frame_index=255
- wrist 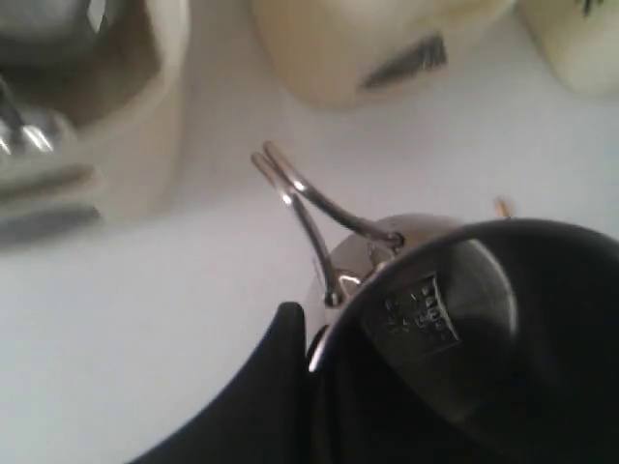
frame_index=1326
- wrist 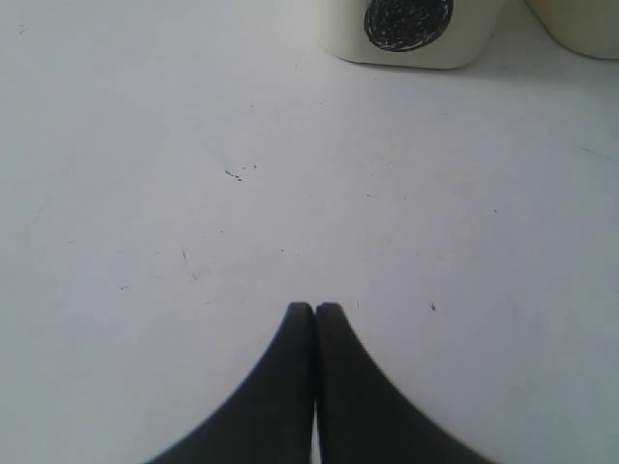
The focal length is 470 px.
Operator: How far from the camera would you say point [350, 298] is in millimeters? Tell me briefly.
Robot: Around 226 millimetres.
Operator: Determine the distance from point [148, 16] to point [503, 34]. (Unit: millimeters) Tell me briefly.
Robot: Close to 320 millimetres.
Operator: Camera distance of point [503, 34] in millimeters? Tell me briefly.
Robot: 450 millimetres.
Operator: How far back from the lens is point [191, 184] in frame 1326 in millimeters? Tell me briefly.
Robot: I'd estimate 268 millimetres.
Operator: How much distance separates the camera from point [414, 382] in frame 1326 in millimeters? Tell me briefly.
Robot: Approximately 200 millimetres.
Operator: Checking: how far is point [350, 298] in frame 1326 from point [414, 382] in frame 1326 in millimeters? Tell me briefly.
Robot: Straight line: 47 millimetres.
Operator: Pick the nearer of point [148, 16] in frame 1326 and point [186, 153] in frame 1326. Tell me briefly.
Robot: Going with point [186, 153] in frame 1326.
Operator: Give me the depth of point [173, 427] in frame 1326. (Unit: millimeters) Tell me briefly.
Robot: Approximately 179 millimetres.
